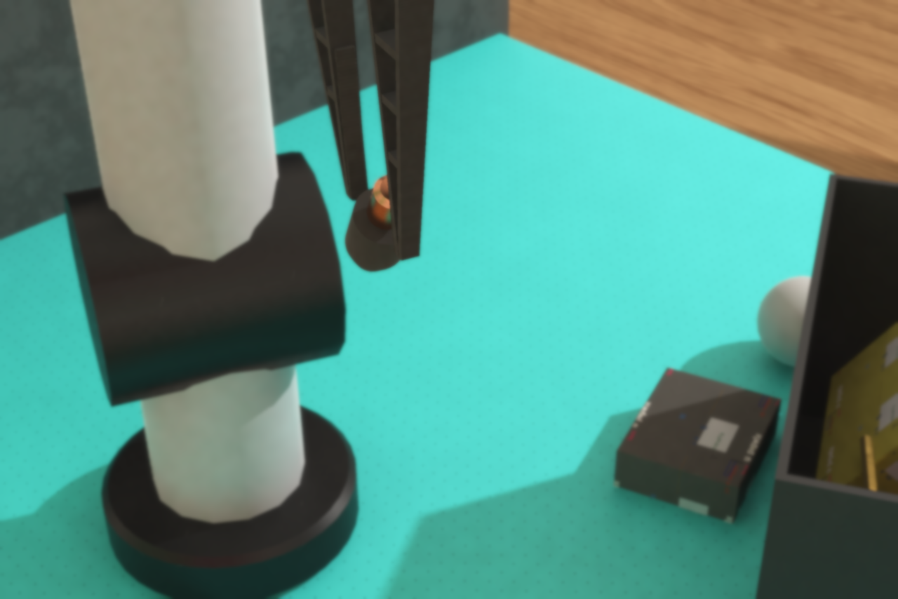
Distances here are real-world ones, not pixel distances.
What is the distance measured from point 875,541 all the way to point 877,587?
2.5 cm

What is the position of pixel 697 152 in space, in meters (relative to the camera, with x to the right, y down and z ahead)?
(0.202, -0.120, 1.144)

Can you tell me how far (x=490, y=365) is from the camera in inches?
35.98

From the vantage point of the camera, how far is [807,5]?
10.006 feet

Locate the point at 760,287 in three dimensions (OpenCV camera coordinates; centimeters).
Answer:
(21.8, -0.8, 98.4)

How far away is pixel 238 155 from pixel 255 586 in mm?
238

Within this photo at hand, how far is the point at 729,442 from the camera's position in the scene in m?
0.805

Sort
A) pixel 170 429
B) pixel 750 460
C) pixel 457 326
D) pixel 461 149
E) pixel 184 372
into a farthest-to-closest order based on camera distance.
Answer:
pixel 461 149 → pixel 457 326 → pixel 750 460 → pixel 170 429 → pixel 184 372

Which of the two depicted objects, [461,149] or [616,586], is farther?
[461,149]

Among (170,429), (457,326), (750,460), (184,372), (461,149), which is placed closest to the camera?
(184,372)

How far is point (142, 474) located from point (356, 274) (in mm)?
272

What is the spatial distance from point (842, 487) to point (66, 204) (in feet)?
1.244

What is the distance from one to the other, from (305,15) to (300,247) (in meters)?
0.538

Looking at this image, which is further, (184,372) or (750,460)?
(750,460)

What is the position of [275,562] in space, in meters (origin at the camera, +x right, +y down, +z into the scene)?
(-0.091, 0.137, 0.733)

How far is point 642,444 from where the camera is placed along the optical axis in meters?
0.805

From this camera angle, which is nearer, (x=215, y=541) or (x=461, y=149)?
(x=215, y=541)

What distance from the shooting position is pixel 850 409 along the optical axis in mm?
735

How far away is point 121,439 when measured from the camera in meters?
0.856

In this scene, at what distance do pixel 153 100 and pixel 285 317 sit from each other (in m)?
0.124

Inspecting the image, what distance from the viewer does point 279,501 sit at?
2.481ft

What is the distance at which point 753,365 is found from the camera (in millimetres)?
911

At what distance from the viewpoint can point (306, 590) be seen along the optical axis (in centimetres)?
75.3
